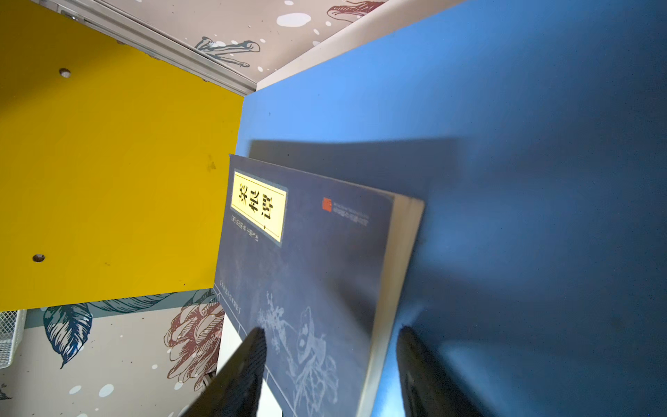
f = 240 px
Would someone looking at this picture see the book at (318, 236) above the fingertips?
yes

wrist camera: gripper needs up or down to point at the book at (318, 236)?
up

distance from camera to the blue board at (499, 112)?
around 81 millimeters

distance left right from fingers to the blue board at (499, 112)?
right: 59 millimeters

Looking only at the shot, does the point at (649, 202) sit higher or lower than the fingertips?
higher

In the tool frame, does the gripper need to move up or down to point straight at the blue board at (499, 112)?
up

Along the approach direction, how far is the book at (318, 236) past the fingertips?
around 34 millimeters

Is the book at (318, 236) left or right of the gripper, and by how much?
left: 5 millimeters

